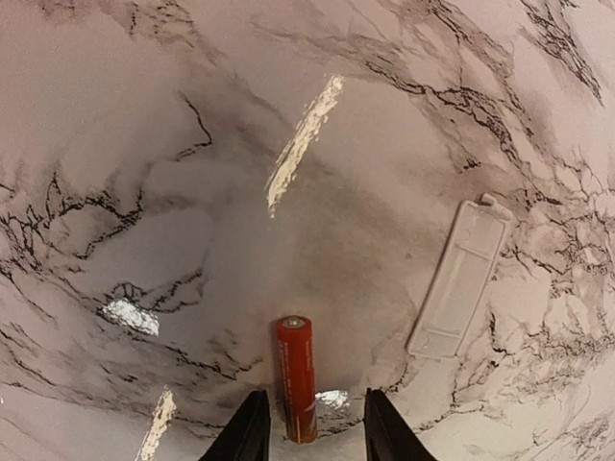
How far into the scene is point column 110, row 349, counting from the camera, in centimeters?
about 8.1 centimetres
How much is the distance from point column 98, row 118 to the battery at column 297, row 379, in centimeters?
about 9.4 centimetres
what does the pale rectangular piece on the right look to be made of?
It looks like translucent plastic.
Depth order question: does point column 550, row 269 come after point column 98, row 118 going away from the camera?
yes
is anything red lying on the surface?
Yes, there's a slim red cylinder near the gripper.
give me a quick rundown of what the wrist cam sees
A pale, dark-veined marble-look surface with a slim red cylinder near the dark gripper tips at the bottom edge. A pale, flat rectangular piece lies to the right. There are also a few shiny pale streaks and patches on the surface.
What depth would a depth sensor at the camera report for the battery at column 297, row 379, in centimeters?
about 8.9 centimetres
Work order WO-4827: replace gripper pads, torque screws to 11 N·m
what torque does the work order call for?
11 N·m
